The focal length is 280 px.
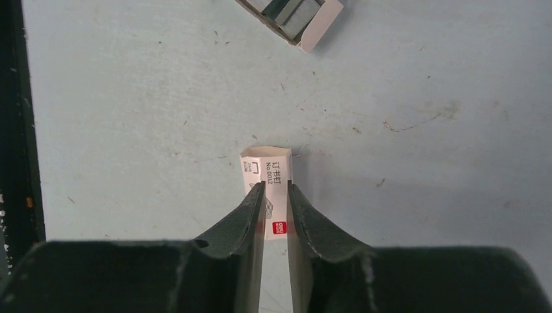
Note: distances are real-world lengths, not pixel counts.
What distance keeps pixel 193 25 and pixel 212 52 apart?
0.018 meters

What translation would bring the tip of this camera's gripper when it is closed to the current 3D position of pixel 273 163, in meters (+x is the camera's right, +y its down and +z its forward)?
(-0.001, -0.013, 0.009)

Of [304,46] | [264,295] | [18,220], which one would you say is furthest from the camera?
[18,220]

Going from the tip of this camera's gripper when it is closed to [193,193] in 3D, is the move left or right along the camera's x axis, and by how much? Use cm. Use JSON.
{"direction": "left", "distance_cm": 5.8}

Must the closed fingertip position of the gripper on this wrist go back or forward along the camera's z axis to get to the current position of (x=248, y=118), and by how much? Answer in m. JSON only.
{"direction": "forward", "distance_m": 0.026}

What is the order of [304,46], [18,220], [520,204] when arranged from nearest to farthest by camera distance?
[304,46] → [520,204] → [18,220]

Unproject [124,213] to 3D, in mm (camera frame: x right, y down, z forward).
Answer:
(-116, 43, 210)

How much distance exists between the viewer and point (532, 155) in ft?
0.521

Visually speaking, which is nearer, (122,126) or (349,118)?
(349,118)

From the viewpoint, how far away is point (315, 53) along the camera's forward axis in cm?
15.9

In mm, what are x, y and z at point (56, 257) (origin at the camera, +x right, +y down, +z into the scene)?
(-26, 12, 32)

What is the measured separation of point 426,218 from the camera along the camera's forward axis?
0.179 metres

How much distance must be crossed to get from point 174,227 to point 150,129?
74mm

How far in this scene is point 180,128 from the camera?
18.4 centimetres

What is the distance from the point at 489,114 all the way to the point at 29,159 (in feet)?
1.086

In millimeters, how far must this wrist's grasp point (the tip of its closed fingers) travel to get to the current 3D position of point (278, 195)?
15

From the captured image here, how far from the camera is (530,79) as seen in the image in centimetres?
14.8

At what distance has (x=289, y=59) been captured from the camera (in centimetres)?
16.2

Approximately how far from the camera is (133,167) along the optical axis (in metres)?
0.197

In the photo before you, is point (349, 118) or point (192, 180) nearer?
point (349, 118)

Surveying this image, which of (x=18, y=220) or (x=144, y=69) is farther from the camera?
(x=18, y=220)

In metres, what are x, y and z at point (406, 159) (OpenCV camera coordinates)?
(0.078, 0.002, 0.169)

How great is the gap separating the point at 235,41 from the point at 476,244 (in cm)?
19.7

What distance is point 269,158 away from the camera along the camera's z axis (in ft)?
0.516

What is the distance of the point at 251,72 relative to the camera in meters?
0.167

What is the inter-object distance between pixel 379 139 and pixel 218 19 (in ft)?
0.385

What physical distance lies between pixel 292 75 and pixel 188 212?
0.120 meters
